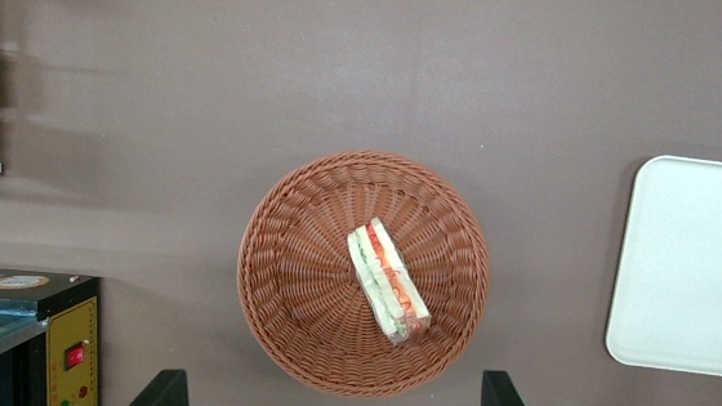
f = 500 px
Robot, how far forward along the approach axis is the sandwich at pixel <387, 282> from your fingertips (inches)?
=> Along the tool axis, the sandwich at pixel <387, 282> sits beyond the tool tip by 14.2 in.
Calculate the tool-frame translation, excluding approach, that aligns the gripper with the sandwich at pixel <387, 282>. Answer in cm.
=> In the tool frame, pointing the fingers straight at the sandwich at pixel <387, 282> calls for a shift of 2.6 cm to the right and 7.7 cm down.
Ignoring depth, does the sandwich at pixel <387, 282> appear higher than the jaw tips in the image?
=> Yes.
